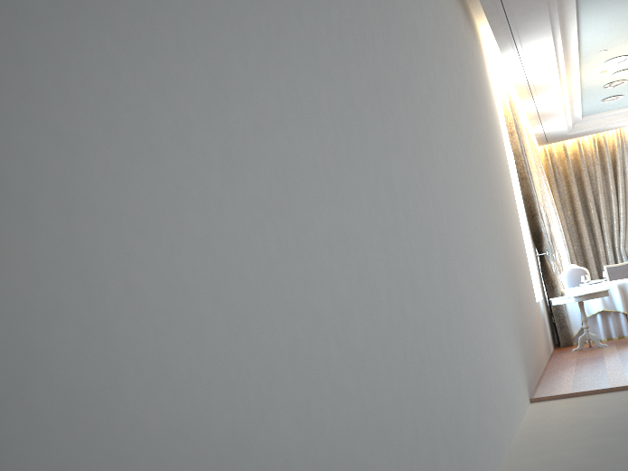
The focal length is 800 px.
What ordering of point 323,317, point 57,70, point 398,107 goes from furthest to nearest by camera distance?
1. point 398,107
2. point 323,317
3. point 57,70

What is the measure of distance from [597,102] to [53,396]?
52.6ft

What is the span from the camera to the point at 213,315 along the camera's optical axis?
5.45ft

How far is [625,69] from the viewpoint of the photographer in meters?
13.4

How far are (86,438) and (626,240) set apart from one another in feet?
58.0

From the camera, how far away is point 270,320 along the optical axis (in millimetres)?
1938

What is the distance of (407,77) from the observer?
446 centimetres

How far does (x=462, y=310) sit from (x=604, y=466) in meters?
1.15

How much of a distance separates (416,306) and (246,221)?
68.3 inches

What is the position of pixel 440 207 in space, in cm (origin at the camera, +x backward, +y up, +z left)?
(-466, 16, -74)

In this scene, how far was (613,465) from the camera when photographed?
440cm

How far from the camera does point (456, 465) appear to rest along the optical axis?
3.65m

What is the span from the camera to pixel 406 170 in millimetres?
3899

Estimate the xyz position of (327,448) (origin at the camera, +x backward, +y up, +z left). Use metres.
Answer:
(-2.13, -0.56, -0.04)

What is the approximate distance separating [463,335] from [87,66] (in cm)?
346

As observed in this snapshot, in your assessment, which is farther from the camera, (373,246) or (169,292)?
(373,246)

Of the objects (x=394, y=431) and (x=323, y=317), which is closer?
(x=323, y=317)

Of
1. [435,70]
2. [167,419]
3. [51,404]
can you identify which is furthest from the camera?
[435,70]

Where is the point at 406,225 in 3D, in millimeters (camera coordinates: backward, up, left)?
(-3642, 46, -421)

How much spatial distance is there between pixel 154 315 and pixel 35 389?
347mm

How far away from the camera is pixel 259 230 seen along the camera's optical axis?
198cm

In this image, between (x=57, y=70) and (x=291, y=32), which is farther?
(x=291, y=32)

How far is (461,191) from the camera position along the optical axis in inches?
223
